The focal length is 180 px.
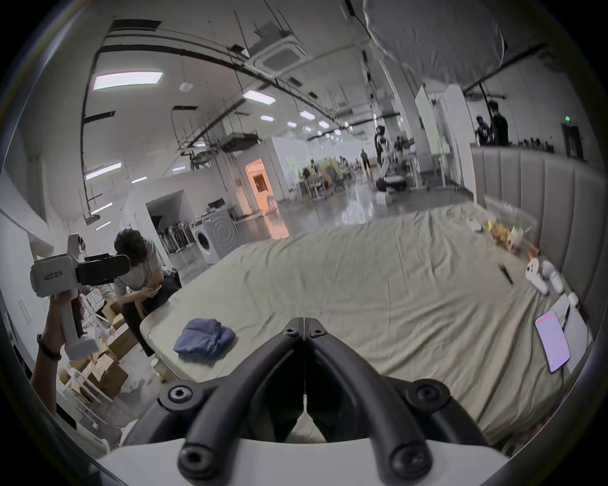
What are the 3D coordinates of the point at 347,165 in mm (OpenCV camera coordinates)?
(1746, -3158, 6687)

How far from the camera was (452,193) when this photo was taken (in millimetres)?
2445

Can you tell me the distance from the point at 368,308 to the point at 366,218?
8.085ft

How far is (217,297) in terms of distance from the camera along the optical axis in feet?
2.677

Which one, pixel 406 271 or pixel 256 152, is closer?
pixel 406 271

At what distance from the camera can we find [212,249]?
275.1 cm

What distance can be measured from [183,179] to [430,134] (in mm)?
8626

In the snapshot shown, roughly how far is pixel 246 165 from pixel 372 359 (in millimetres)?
8400

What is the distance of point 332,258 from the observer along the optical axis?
32.55 inches

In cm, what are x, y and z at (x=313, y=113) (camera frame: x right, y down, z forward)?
(38.0, -564.4, 647.6)

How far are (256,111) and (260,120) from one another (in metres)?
0.478

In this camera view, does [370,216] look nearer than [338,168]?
Yes

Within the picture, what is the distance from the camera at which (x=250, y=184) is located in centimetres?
752.5

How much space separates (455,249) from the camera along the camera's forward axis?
0.534 m

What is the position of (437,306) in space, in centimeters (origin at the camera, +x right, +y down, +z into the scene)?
(35.9, 16.9, 37.7)

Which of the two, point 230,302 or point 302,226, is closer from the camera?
point 230,302

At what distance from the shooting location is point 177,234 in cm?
608.5

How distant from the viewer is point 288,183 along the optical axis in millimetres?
7136

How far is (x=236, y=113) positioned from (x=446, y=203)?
8.261m

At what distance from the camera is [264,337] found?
19.34 inches

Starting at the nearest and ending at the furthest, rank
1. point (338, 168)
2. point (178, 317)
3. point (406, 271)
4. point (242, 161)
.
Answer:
point (406, 271) → point (178, 317) → point (338, 168) → point (242, 161)

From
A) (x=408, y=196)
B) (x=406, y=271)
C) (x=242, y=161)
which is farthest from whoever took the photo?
(x=242, y=161)

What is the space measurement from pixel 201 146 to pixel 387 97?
307.85 inches
